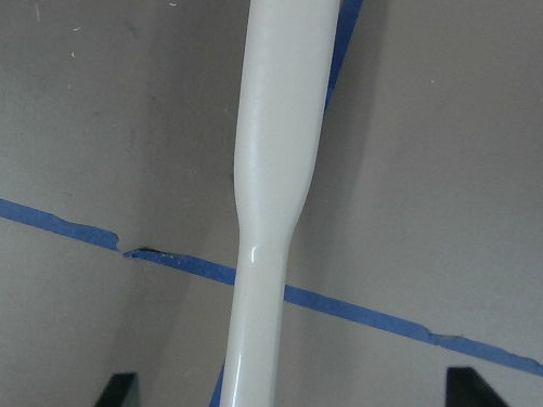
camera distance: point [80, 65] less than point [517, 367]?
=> Yes.
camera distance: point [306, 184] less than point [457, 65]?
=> Yes.
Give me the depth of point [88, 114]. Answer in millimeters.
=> 268 millimeters.
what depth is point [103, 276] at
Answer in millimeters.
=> 284 millimeters.
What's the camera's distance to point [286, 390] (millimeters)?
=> 305 millimeters.
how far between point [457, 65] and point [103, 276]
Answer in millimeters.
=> 230 millimeters.
